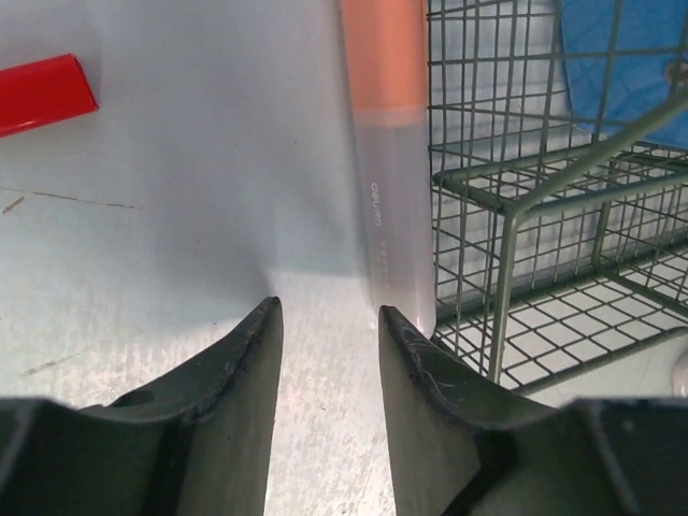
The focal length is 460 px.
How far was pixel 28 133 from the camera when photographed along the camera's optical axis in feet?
0.360

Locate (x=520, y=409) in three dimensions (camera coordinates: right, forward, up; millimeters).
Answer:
(27, 70, -23)

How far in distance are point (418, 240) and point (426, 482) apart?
0.084m

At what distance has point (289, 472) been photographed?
7.10 inches

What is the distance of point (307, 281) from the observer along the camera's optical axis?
155 millimetres

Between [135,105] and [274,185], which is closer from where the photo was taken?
[135,105]

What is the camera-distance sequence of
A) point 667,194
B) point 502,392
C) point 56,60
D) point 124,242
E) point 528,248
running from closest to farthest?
point 502,392, point 56,60, point 124,242, point 528,248, point 667,194

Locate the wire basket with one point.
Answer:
[506,280]

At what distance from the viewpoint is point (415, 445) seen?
0.083 meters

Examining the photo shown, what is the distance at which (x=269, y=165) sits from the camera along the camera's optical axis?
0.137 metres

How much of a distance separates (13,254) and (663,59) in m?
0.187

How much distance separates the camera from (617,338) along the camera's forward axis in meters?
0.240

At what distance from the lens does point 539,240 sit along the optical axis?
0.620 feet

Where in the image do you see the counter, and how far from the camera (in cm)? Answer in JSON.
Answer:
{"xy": [143, 214], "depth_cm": 12.7}

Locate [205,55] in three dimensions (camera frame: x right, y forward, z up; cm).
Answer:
(-3.6, 12.0, 5.3)

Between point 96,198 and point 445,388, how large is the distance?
0.100 m

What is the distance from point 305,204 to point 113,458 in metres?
0.109

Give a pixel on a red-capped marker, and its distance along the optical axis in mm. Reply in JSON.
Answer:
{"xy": [9, 98], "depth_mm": 97}

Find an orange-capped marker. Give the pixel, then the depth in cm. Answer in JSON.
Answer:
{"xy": [388, 98], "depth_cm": 12.7}

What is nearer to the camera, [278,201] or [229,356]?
[229,356]

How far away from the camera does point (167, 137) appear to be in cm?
12.3
